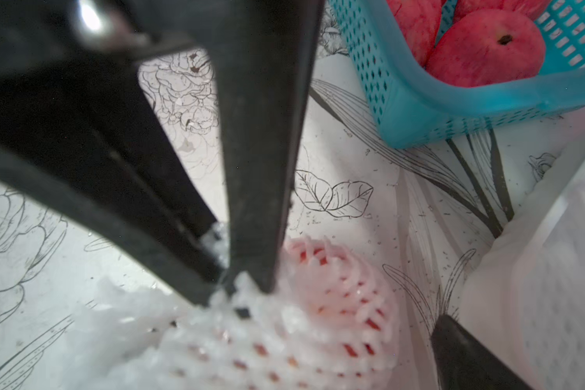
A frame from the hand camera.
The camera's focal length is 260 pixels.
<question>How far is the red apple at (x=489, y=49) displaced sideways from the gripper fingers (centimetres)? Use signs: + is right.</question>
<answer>12</answer>
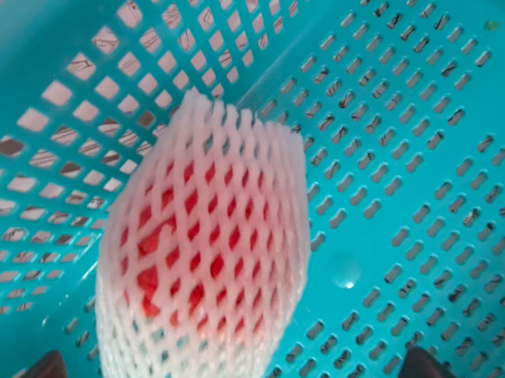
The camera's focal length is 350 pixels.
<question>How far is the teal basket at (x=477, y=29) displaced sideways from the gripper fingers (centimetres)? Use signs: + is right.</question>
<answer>12</answer>
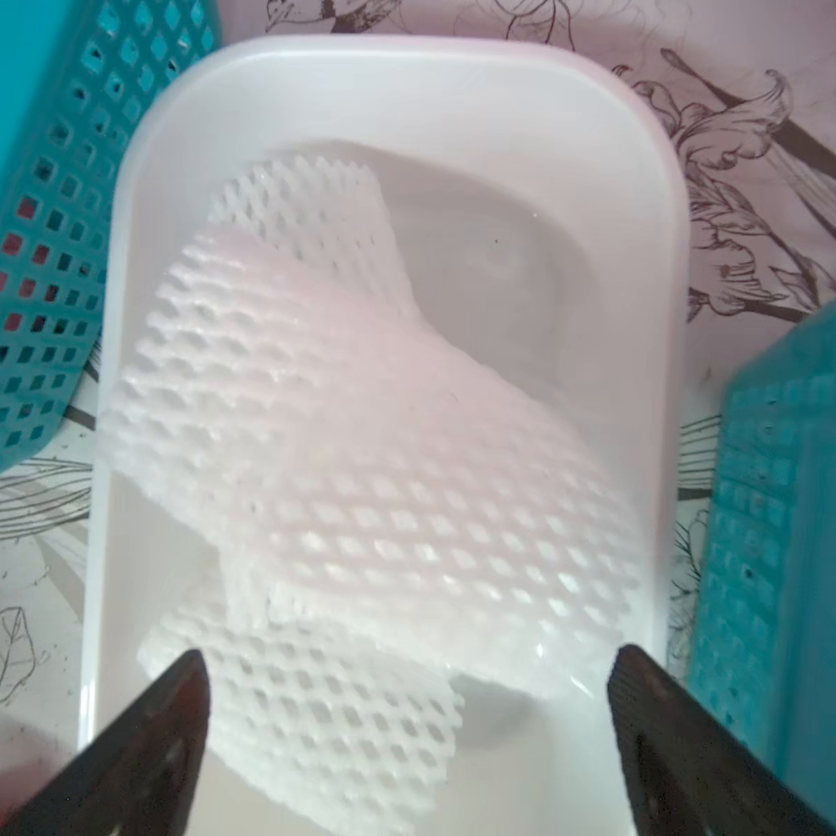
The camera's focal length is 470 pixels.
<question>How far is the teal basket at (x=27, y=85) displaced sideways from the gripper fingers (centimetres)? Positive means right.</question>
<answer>-8</answer>
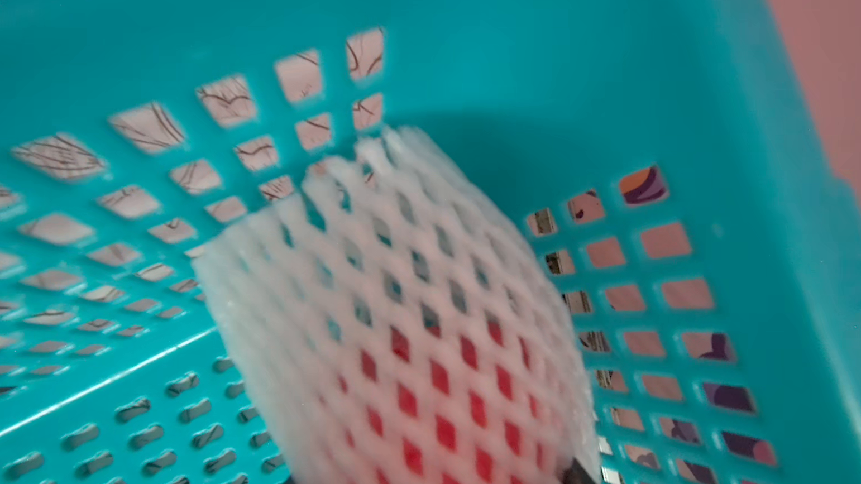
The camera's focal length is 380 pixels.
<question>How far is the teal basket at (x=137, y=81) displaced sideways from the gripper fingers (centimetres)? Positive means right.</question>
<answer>-4</answer>
